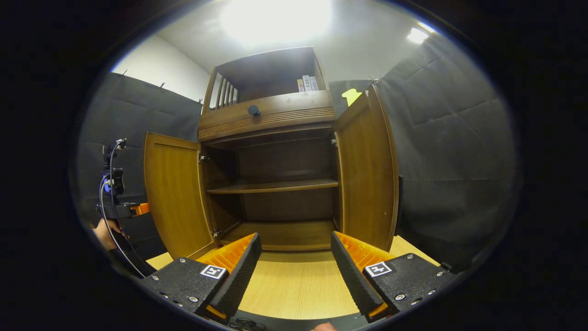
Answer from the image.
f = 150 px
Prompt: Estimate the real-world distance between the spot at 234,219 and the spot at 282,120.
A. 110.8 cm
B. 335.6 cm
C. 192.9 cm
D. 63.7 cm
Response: D

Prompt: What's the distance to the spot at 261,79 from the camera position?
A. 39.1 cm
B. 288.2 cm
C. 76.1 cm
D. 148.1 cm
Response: C

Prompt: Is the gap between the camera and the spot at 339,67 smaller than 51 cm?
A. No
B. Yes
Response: A

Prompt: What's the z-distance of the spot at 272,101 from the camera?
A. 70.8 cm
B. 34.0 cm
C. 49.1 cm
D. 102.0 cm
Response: C

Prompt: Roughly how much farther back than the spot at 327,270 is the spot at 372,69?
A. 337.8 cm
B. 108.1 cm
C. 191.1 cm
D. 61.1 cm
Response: D

